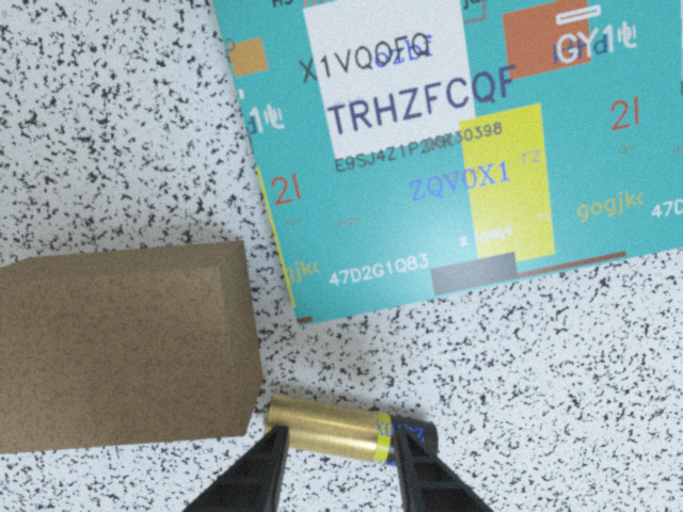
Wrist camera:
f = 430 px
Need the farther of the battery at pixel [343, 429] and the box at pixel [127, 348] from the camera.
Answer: The battery.
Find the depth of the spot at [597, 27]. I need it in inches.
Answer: 4.9 in.
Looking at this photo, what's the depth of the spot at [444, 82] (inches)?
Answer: 5.1 in.
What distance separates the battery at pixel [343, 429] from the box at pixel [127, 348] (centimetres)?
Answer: 8.0 cm.
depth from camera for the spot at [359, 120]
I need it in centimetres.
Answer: 13.2 cm.
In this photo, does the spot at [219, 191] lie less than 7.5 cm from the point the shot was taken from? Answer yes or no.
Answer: No.
